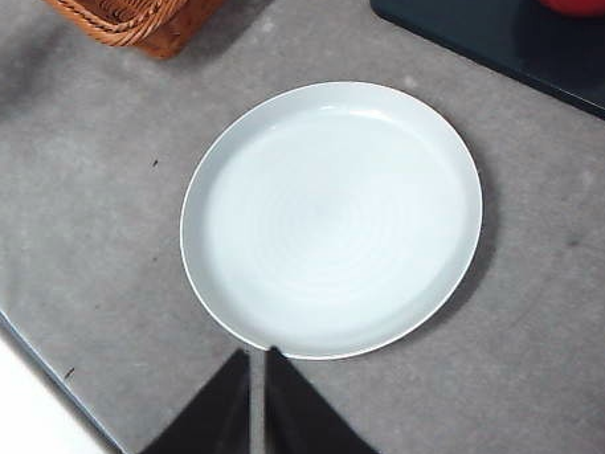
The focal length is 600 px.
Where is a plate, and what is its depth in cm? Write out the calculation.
Pixel: (330, 227)
Opposite edges: (180, 220), (481, 220)
Span in the image = 481 - 180 = 301 px
Actual span: about 18.3 cm
Distance from the camera = focal length * actual span / span in the image = 600 * 18.3 / 301 = 36.5 cm
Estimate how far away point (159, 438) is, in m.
0.086
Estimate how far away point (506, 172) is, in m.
0.357
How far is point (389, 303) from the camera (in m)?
0.341
